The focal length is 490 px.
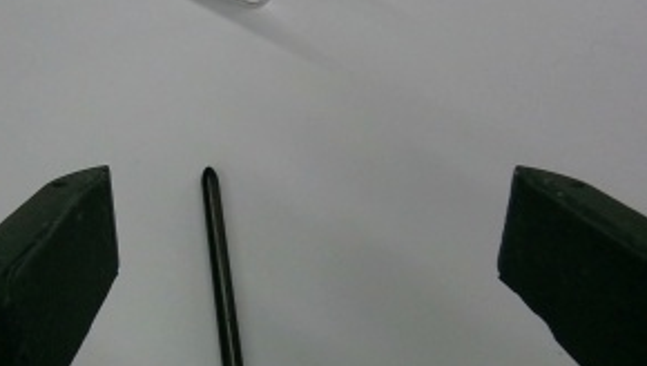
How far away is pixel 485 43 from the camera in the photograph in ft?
0.884

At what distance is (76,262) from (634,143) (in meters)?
0.260

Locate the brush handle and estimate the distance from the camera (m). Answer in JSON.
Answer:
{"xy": [224, 295], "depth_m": 0.180}

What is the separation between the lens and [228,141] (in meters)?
0.215

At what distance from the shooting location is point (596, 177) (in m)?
0.238

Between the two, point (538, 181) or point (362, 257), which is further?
point (362, 257)

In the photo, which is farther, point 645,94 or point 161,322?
point 645,94

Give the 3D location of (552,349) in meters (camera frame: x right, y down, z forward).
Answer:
(0.085, 0.062, 0.196)

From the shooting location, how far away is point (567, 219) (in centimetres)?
8.6

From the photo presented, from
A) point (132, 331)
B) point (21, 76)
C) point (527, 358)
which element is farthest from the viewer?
point (21, 76)

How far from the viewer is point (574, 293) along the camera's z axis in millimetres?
86

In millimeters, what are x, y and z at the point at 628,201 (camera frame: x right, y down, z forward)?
(134, 8, 234)

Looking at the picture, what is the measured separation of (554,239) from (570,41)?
0.757 feet

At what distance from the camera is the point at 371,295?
193 mm

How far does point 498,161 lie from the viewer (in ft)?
0.765

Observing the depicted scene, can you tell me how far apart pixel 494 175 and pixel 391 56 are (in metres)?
0.078

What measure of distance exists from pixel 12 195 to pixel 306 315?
129mm

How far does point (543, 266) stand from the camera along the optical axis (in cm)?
9.2
